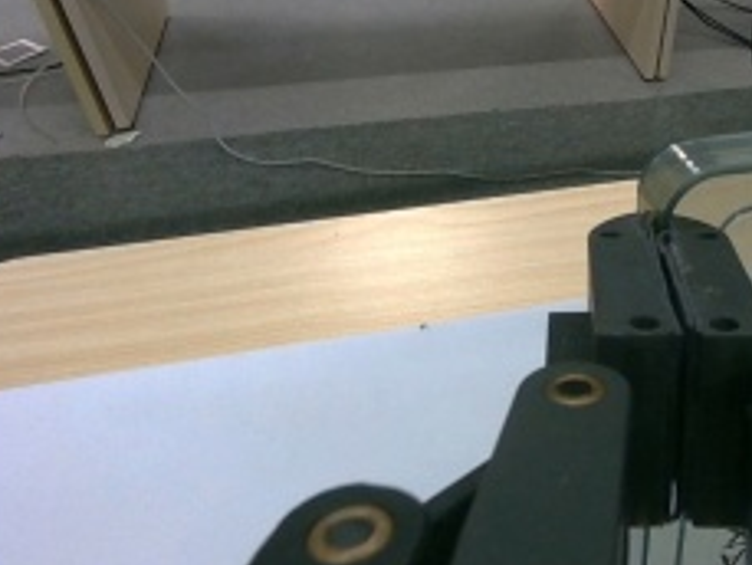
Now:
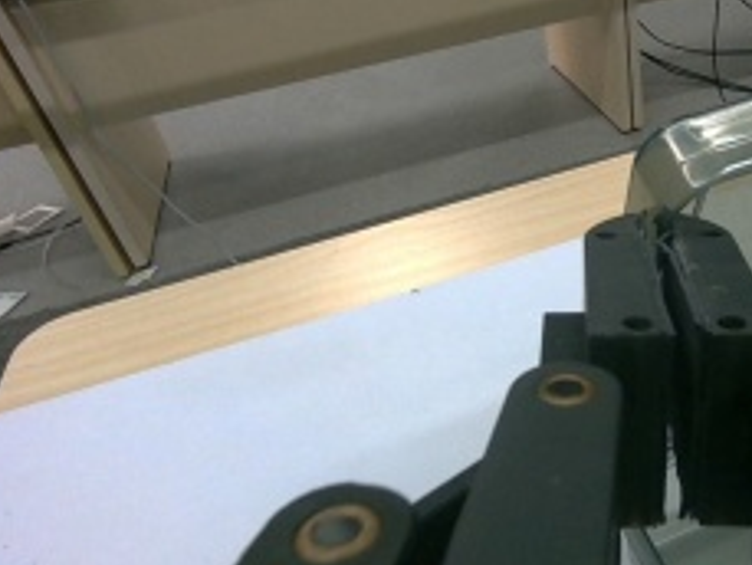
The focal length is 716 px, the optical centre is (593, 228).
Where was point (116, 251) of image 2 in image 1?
[98, 108]
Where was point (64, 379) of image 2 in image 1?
[0, 349]
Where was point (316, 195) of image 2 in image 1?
[317, 85]
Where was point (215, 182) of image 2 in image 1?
[213, 50]
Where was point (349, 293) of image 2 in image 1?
[345, 299]
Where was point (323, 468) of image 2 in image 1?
hidden
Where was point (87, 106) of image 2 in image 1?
out of view
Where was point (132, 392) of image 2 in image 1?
[75, 404]
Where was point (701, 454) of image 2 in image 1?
on the gripper
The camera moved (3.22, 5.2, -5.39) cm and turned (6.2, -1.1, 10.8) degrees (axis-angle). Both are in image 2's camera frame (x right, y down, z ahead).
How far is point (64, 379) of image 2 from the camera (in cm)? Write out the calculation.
In image 1: (0, 349)
Lens distortion: too large to triangulate
Depth ≈ 33.7 cm
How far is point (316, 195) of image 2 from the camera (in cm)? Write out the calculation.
In image 1: (317, 85)
Lens distortion: small
With the camera's turn undone = (317, 85) rotated by (-6.2, 1.1, -10.8) degrees = (321, 216)
Parallax in y = 216 − 195 = 21 px
Pixels from centre = 216 − 228 = -12 px
Depth = (focal length × move down − pixels from centre × move ahead) / parallax = (716 × 5.2 − (-12) × (-5.39)) / 21 = (3723.2 − 64.68) / 21 = 3658.52 / 21 = 174.2 cm
